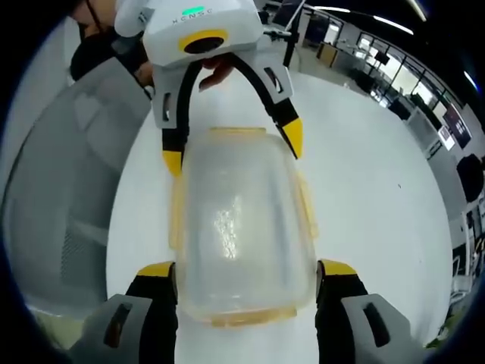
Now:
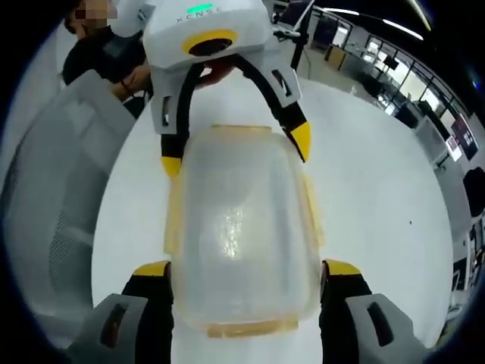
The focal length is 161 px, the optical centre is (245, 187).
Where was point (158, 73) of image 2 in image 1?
on the gripper
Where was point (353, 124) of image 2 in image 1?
[340, 107]
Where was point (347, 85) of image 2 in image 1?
[339, 81]
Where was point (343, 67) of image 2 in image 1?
[335, 64]
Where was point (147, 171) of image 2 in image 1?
hidden
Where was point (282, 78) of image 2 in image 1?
moved
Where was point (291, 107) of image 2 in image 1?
moved
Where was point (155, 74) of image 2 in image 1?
on the gripper
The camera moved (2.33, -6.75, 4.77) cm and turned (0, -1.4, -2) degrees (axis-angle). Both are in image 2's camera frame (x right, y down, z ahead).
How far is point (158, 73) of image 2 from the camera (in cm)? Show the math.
Same point in image 1: it moves with the camera, so can't triangulate
Depth ≈ 9.1 cm
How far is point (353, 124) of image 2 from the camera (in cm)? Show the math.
Same point in image 1: (340, 107)
Lens distortion: too large to triangulate
Depth ≈ 33.1 cm
